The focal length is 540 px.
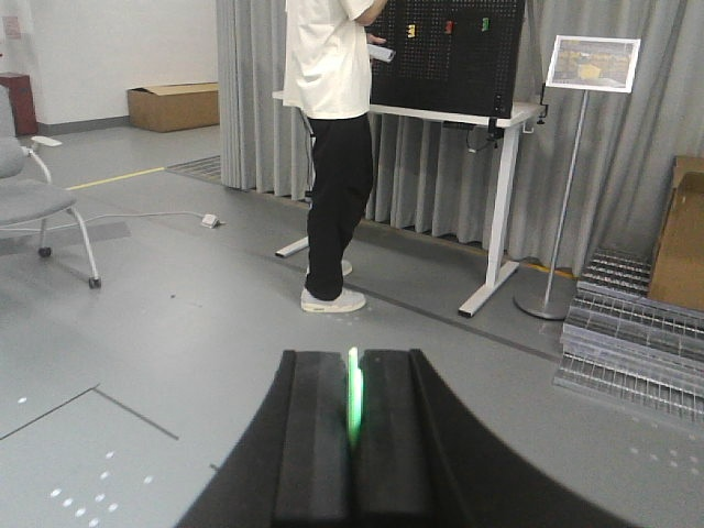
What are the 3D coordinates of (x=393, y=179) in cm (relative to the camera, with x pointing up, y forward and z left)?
(38.0, 311.7, -24.2)

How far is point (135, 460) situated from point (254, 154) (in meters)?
2.54

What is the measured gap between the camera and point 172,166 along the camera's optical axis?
14.284 ft

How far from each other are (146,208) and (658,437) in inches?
116.47

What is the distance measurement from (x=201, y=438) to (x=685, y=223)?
173.9cm

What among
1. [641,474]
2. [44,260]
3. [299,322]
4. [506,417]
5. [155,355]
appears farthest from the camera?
[44,260]

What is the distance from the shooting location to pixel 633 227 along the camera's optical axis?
2.61 meters

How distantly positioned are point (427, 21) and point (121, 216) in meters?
2.17

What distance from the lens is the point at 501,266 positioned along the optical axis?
2759 mm

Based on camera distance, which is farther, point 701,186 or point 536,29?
point 536,29

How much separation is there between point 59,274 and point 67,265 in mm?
96

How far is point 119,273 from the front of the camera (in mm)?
2581

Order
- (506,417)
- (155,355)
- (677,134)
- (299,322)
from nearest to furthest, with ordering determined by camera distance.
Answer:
(506,417) → (155,355) → (299,322) → (677,134)

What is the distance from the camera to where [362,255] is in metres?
2.84

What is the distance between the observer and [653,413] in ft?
5.75

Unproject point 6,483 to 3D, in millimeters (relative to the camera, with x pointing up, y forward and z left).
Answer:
(-615, 1414, 892)

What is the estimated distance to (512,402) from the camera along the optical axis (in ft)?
5.86

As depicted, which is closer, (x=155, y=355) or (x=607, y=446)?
(x=607, y=446)

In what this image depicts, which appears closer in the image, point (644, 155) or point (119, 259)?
point (644, 155)

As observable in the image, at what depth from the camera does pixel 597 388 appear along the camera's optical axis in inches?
73.10

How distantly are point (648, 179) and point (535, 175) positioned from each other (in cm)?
48.8

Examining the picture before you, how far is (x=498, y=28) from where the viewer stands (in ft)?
6.30

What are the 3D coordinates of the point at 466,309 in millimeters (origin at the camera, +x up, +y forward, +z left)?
(-268, 2286, -486)
